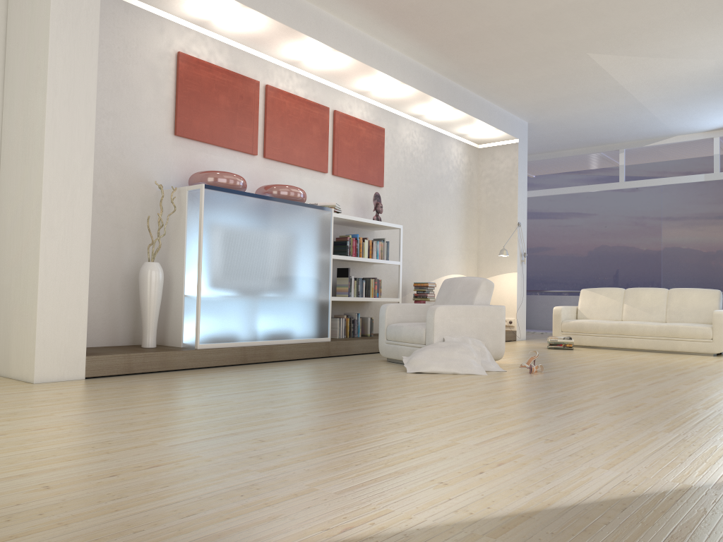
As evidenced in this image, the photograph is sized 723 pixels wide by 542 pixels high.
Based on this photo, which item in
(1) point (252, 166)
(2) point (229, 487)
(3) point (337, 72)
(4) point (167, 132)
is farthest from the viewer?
(3) point (337, 72)

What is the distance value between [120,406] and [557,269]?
14.5m

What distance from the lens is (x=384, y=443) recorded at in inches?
105

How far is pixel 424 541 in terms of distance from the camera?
1.59 m

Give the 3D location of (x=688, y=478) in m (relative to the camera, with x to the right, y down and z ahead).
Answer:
(1.16, 0.74, 2.22)

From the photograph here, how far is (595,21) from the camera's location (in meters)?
6.58

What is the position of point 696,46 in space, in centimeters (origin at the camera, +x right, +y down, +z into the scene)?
(384, -257, 718)

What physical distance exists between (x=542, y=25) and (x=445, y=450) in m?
5.58

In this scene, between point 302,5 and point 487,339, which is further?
point 302,5

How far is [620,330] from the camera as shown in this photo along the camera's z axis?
837cm

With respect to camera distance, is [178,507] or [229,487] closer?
[178,507]

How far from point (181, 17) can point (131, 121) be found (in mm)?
1183

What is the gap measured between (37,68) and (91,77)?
1.13ft

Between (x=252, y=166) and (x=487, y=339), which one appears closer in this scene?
(x=487, y=339)

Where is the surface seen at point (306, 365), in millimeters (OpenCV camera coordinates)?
(-498, 857, 5695)

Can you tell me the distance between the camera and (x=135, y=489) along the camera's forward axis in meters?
1.97

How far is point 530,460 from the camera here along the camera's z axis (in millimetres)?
2432

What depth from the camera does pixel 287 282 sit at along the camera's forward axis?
19.9ft

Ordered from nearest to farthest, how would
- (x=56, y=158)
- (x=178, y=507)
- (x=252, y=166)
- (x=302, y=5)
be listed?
(x=178, y=507) < (x=56, y=158) < (x=302, y=5) < (x=252, y=166)

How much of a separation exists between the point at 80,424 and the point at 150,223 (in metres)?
3.04

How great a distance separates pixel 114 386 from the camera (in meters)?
4.14

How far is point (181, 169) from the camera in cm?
593

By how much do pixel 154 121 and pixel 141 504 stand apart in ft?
15.0
